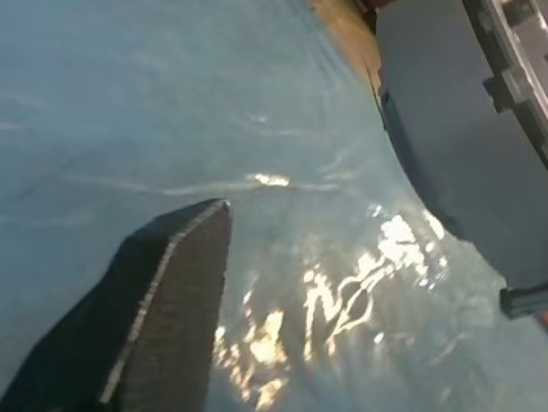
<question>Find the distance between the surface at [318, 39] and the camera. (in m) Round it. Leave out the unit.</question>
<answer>0.66</answer>
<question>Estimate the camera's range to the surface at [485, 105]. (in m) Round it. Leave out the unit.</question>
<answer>0.13</answer>
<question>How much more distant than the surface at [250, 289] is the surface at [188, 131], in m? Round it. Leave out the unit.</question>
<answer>0.04</answer>
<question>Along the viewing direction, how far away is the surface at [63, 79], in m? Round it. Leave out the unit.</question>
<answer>0.22</answer>
